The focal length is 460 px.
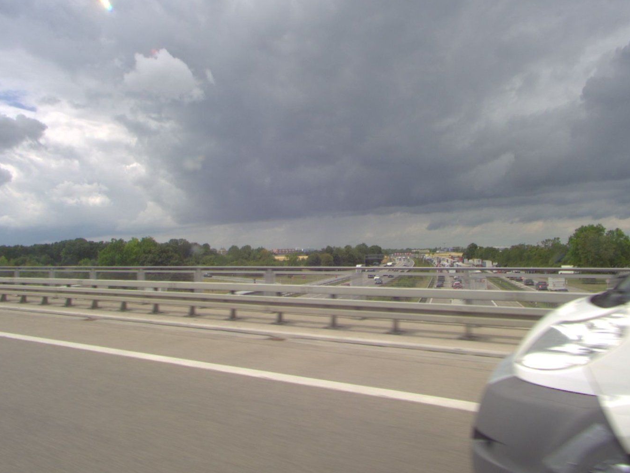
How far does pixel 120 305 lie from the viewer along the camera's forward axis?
13336mm

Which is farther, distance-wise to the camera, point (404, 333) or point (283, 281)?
point (283, 281)

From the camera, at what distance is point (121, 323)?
422 inches

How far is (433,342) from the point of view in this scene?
309 inches

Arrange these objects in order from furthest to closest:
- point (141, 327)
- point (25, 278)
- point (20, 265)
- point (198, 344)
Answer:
point (20, 265) → point (25, 278) → point (141, 327) → point (198, 344)

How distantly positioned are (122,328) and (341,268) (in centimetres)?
503

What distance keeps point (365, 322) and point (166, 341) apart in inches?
161

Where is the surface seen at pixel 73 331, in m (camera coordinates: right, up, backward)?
(-5.10, -1.92, -9.56)

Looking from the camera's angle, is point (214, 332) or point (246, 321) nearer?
point (214, 332)

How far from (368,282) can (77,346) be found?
5778 millimetres

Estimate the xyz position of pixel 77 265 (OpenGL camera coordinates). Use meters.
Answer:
(-8.06, -0.93, -15.48)

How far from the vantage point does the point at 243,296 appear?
10151 millimetres

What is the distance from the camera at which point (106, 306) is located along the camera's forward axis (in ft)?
43.8

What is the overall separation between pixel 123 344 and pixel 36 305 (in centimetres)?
789

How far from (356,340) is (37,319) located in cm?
842

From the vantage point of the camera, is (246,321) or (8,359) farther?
(246,321)

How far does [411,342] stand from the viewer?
7.93m

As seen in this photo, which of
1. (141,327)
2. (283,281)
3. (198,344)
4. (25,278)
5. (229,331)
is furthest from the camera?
(25,278)

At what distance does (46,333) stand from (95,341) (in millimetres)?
1782

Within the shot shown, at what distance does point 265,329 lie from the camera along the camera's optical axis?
369 inches

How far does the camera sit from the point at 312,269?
35.4 feet

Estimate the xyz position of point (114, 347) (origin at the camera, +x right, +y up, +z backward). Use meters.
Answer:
(-3.43, -1.83, -7.75)

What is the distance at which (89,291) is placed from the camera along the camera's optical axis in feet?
43.2
